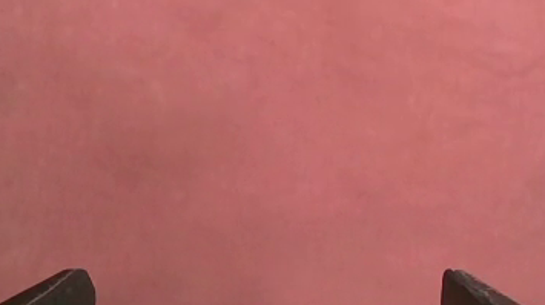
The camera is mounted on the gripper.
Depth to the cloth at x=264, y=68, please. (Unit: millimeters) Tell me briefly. That's 284 millimetres.
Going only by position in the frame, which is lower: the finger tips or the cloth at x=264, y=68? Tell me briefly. The finger tips are lower in the frame.
